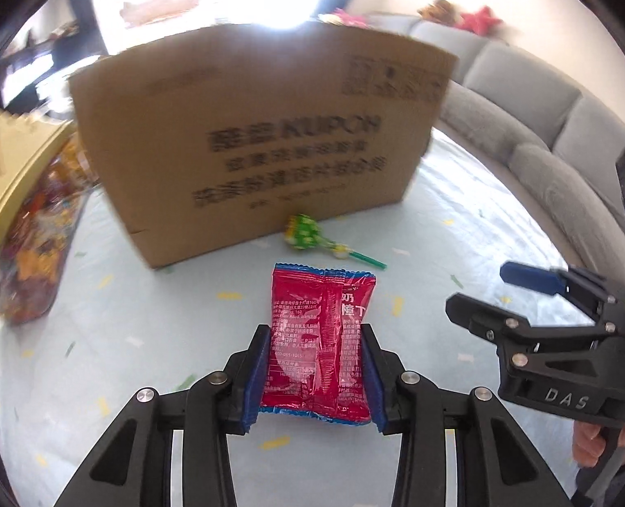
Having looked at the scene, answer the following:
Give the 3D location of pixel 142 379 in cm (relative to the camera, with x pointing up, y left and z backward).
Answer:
(-7.6, 10.5, -11.4)

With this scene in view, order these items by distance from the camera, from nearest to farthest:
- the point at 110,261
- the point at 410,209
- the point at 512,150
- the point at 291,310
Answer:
the point at 291,310 < the point at 110,261 < the point at 410,209 < the point at 512,150

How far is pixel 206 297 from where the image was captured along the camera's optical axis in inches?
6.07

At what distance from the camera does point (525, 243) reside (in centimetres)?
21.8

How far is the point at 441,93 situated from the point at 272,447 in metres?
0.245

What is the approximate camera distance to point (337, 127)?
13.4cm

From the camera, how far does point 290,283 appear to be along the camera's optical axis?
127mm

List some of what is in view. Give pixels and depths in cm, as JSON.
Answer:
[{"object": "red snack packet", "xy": [322, 340], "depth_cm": 10.6}]

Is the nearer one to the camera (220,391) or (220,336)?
(220,391)

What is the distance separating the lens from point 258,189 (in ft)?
0.491

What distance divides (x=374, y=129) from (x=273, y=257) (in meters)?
0.112

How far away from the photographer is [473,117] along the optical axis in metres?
0.673

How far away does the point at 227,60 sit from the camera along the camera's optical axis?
8.0cm

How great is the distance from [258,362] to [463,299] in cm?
11.2

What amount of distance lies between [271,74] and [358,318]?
12.2 centimetres

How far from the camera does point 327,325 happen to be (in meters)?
0.110

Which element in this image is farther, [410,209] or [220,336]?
[410,209]

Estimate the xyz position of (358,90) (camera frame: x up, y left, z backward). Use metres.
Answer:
(0.091, -0.025, -0.117)
